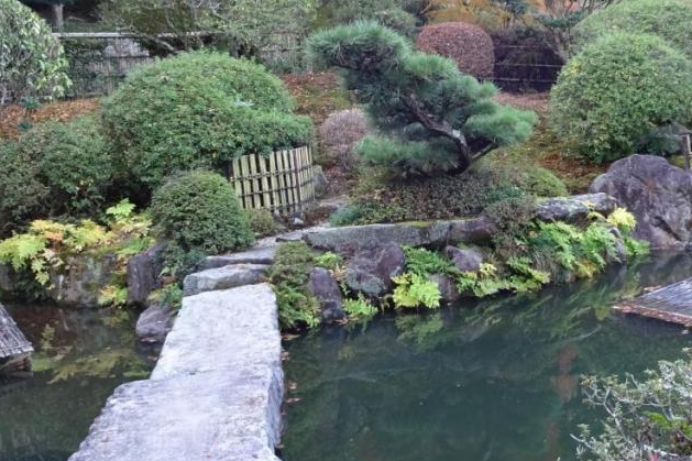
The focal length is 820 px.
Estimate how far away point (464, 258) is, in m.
7.62
